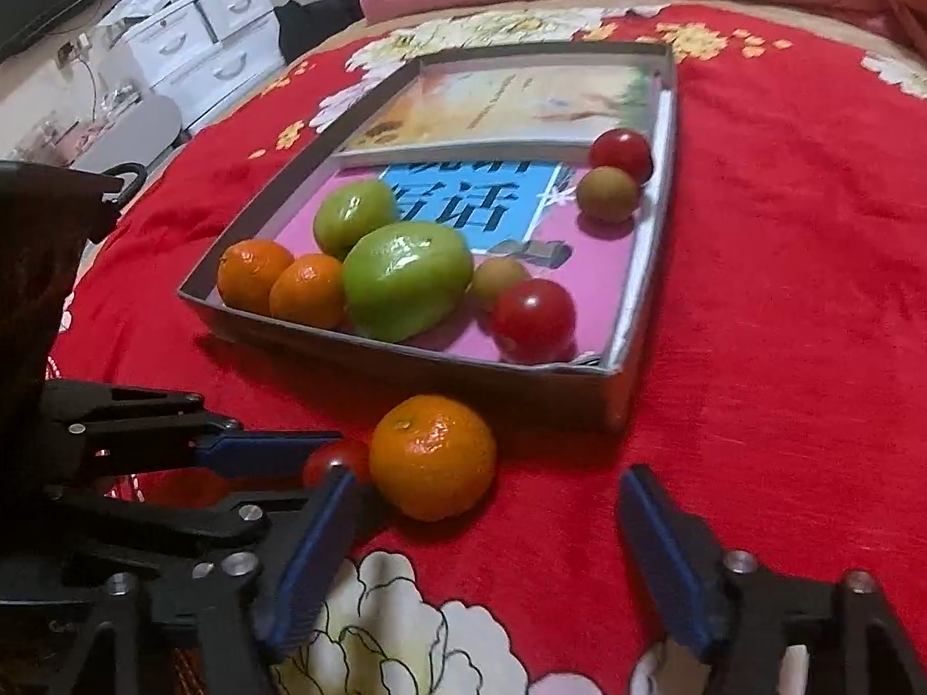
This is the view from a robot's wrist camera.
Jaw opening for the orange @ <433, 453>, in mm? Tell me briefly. From the image, the width of the orange @ <433, 453> is estimated at 40 mm.
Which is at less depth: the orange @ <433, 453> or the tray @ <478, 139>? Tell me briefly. Of the orange @ <433, 453> and the tray @ <478, 139>, the lower depth value goes to the orange.
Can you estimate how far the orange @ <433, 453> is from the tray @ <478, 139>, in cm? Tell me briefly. The tray @ <478, 139> and the orange @ <433, 453> are 19.9 cm apart.
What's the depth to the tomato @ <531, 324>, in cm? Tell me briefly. The distance from the camera to the tomato @ <531, 324> is 14.1 cm.
